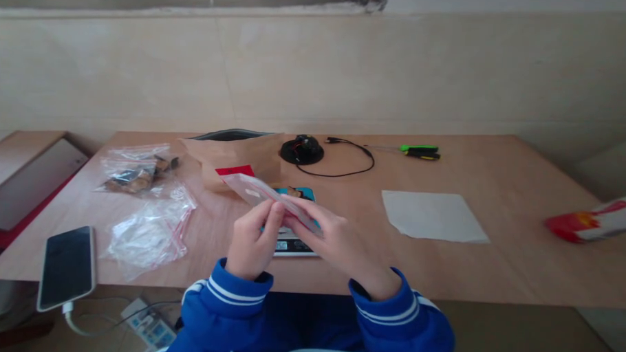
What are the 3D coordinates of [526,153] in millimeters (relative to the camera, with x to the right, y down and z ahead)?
(559, -86, 721)

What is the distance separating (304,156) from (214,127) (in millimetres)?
290

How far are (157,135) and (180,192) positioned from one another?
0.31 meters

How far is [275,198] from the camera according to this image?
0.846 ft

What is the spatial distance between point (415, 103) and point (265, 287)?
63.0 centimetres

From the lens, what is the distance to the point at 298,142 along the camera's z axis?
1.967 feet

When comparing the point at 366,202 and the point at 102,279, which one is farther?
the point at 366,202

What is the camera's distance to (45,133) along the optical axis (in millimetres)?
527

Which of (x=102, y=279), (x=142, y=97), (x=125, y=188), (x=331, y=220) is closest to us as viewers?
(x=331, y=220)

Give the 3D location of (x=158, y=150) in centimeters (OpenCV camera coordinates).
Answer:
(-37.3, -8.0, 46.9)

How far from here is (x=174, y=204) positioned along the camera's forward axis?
1.440 feet

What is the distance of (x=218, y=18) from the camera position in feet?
1.17

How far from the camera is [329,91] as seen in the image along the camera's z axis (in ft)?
1.79

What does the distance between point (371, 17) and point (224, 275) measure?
0.60 meters

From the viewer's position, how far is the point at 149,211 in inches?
16.38

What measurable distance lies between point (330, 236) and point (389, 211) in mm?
300

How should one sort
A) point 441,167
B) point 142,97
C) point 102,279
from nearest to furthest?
point 102,279 → point 142,97 → point 441,167

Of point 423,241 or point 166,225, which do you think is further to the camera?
point 423,241

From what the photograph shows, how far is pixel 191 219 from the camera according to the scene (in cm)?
43.3

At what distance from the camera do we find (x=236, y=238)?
250mm

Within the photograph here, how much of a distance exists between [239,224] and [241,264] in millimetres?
55

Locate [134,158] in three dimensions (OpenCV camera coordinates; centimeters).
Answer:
(-42.8, -5.3, 45.2)

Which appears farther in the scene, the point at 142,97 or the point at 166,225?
the point at 142,97
